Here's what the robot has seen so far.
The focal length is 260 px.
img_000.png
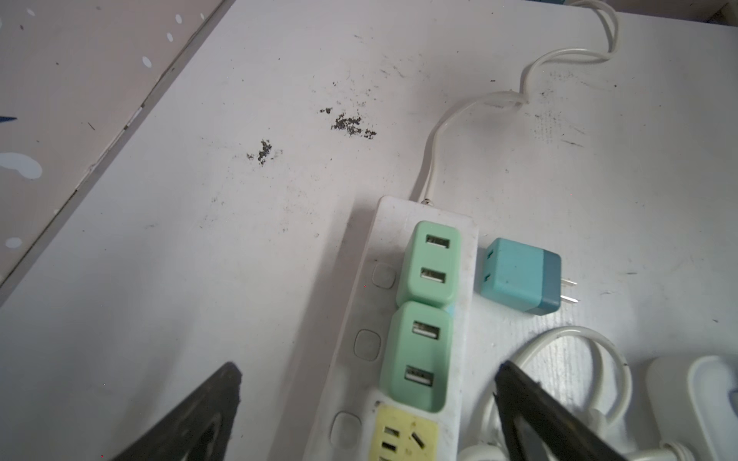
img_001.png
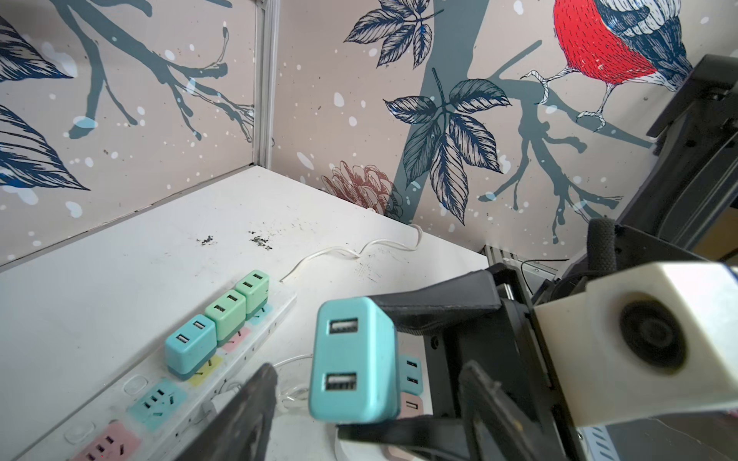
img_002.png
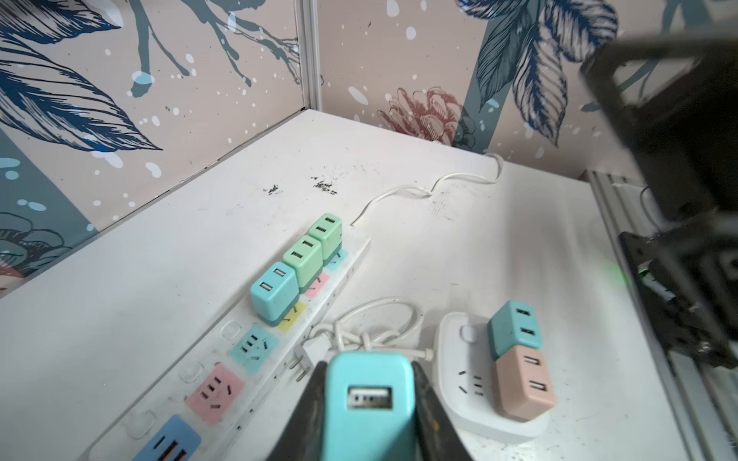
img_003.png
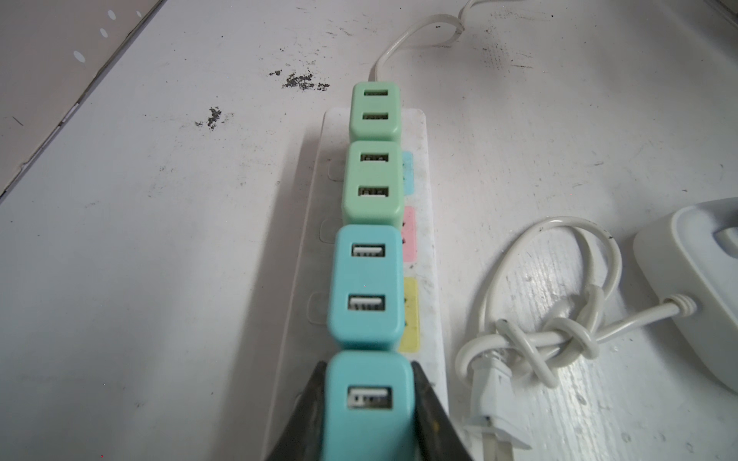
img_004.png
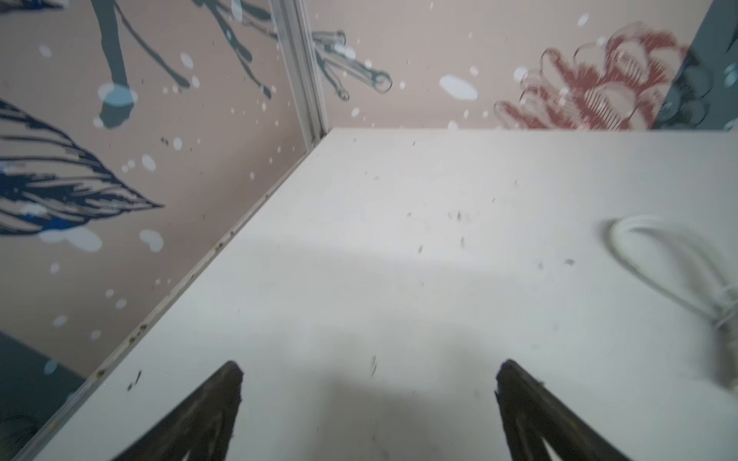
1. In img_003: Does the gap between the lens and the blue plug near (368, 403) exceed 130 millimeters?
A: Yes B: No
B
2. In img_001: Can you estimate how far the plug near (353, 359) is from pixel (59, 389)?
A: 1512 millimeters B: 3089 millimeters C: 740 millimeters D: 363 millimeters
D
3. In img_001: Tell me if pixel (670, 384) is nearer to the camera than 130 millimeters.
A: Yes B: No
A
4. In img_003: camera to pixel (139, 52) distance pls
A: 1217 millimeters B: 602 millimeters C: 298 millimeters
C
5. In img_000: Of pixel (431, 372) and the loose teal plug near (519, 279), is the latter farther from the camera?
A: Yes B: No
A
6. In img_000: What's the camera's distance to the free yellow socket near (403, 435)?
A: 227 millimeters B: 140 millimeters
B
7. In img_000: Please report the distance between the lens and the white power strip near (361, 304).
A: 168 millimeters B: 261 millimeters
A
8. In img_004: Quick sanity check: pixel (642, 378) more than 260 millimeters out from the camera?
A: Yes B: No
B
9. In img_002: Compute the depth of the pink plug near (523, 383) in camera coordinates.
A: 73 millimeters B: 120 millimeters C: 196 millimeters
C
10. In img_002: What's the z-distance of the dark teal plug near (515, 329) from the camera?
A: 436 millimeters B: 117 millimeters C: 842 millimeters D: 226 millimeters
D
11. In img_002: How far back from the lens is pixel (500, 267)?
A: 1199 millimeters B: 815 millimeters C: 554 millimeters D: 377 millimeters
D
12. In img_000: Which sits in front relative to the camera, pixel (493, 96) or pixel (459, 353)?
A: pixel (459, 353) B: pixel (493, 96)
A
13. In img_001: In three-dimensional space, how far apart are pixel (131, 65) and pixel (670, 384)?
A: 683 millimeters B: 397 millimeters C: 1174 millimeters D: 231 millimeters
A
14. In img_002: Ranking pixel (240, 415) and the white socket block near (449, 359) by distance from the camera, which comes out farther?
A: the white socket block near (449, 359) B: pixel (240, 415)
A
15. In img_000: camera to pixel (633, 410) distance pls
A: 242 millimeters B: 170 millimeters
B
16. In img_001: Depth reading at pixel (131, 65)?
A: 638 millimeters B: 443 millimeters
B
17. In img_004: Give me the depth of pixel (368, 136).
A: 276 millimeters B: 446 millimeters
B
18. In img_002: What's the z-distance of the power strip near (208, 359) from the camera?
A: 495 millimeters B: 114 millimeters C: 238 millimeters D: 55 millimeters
C
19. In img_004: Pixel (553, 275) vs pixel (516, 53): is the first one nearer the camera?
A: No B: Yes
B
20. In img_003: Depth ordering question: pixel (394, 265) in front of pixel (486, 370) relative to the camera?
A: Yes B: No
A
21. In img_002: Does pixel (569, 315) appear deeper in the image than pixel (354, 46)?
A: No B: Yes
A
